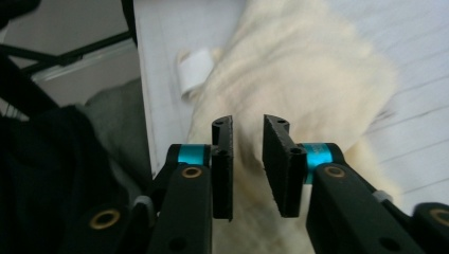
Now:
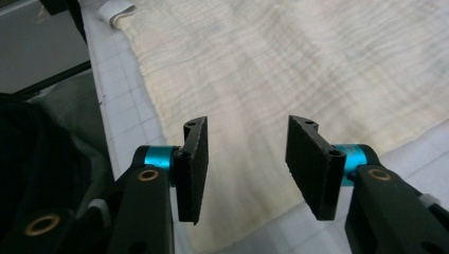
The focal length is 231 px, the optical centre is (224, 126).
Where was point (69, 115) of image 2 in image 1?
[112, 133]
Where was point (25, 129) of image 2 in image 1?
[70, 152]
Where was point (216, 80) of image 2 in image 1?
hidden
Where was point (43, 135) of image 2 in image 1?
[87, 162]
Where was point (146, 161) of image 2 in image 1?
on the gripper
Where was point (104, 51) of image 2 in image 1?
[158, 89]
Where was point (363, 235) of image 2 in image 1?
on the gripper
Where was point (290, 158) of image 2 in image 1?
on the gripper
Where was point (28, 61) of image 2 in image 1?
[74, 23]
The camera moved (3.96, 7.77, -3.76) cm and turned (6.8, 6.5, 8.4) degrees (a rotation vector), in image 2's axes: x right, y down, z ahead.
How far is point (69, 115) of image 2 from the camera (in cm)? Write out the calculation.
Same point in image 1: (112, 133)
Lens distortion: small
Without the rotation = (112, 133) rotated by (-6.8, -6.5, -8.4) degrees = (80, 182)
Disparity in y = 182 − 115 = 67 px
Pixels from centre = 182 − 126 = 56 px
Depth = (focal length × move down − pixels from centre × move ahead) / disparity = (231 × 7.77 − 56 × (-3.76)) / 67 = (1794.87 − (-210.56)) / 67 = 2005.43 / 67 = 29.9 cm
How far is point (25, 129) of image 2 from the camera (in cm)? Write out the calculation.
Same point in image 1: (70, 152)
Lens distortion: small
Without the rotation = (70, 152) rotated by (-6.8, -6.5, -8.4) degrees = (32, 211)
Disparity in y = 211 − 129 = 82 px
Pixels from centre = 211 − 126 = 85 px
Depth = (focal length × move down − pixels from centre × move ahead) / disparity = (231 × 7.77 − 85 × (-3.76)) / 82 = (1794.87 − (-319.6)) / 82 = 2114.47 / 82 = 25.8 cm
